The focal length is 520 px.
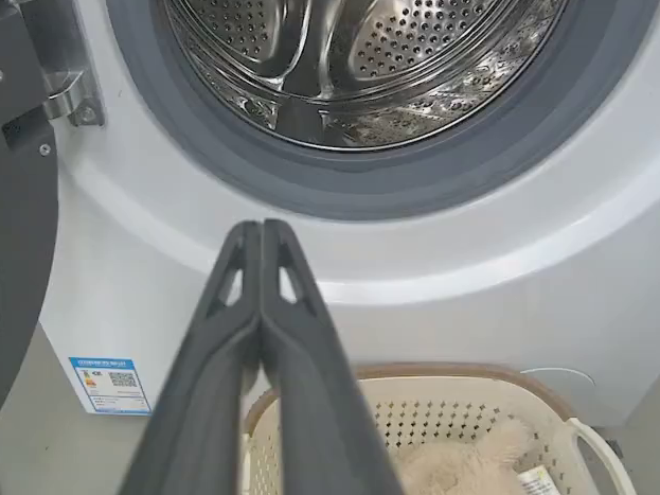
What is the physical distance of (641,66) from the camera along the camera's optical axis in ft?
1.129

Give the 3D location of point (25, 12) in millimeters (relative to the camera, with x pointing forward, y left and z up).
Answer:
(291, 190, 146)

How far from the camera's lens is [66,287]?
17.61 inches

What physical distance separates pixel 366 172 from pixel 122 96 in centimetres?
20.5

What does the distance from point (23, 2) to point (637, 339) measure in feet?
1.844

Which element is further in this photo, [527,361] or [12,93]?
[527,361]

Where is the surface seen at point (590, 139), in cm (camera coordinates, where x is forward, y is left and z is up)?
(38.0, -18.3, 7.7)

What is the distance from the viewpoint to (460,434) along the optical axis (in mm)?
569

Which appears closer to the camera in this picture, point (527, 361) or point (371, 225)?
point (371, 225)

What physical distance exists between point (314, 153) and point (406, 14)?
142mm

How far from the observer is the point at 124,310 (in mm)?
468

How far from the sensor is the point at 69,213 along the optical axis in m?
0.389

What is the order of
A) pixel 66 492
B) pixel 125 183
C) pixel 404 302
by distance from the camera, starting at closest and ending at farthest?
pixel 125 183 → pixel 404 302 → pixel 66 492

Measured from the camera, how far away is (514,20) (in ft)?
1.258

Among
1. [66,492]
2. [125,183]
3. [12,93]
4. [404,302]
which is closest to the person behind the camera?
[12,93]

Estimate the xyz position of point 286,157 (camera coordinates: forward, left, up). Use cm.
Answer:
(43.9, 4.0, 7.7)

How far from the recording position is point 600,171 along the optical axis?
0.397 meters

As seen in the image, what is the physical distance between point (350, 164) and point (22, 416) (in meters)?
0.512

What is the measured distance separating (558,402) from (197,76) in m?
0.426

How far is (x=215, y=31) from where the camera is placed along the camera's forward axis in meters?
0.401

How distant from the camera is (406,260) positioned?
0.453 metres

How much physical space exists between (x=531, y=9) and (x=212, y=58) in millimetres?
247

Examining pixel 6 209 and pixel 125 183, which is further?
pixel 125 183
